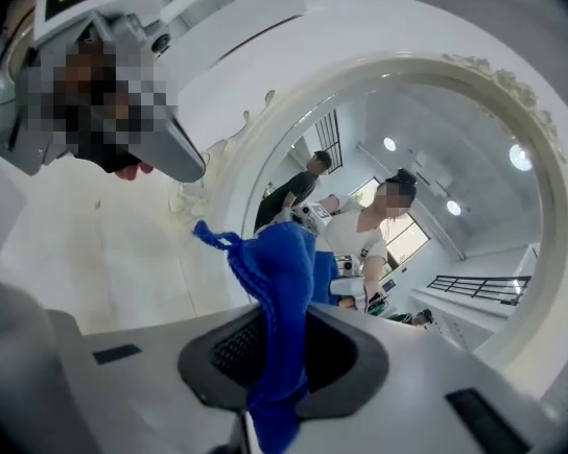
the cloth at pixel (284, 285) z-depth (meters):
0.086
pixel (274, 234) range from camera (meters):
0.096
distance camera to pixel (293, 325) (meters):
0.079
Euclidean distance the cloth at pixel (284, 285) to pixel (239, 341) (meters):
0.037
